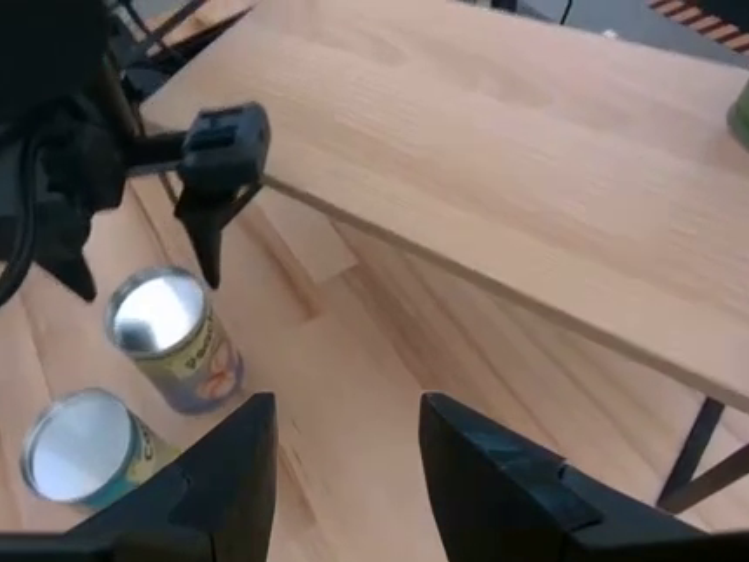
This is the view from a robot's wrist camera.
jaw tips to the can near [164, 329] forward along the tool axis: 23.4 cm
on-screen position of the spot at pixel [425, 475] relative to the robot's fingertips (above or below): below
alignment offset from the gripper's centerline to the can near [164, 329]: 9.8 cm left; 7.8 cm down
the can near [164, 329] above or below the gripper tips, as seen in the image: above
